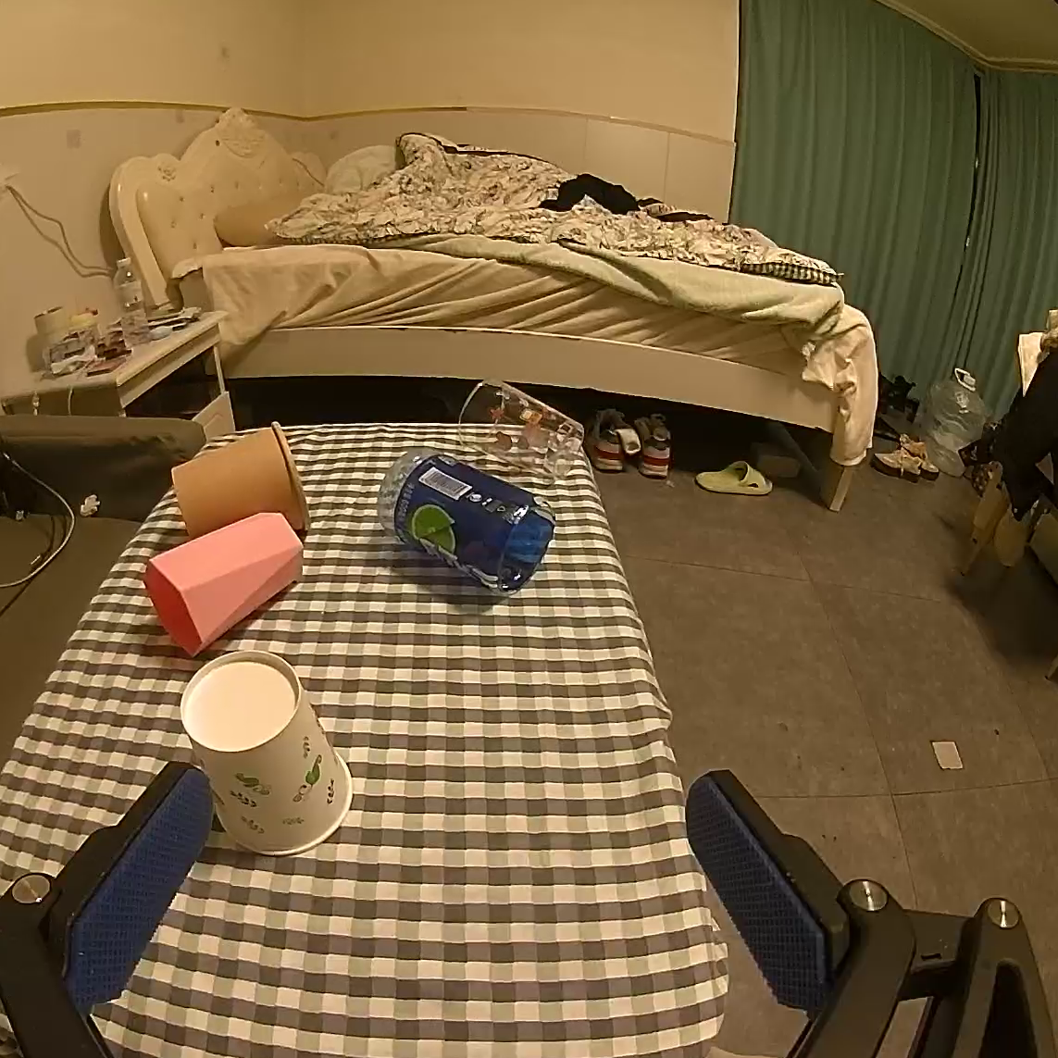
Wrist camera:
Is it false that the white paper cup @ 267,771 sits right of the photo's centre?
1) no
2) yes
2
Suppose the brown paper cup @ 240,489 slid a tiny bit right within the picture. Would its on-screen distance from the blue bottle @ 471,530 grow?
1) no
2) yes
1
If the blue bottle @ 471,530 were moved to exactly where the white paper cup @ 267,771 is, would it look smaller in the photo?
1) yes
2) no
2
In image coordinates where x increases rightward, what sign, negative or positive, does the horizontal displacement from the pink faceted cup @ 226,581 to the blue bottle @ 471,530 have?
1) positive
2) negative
1
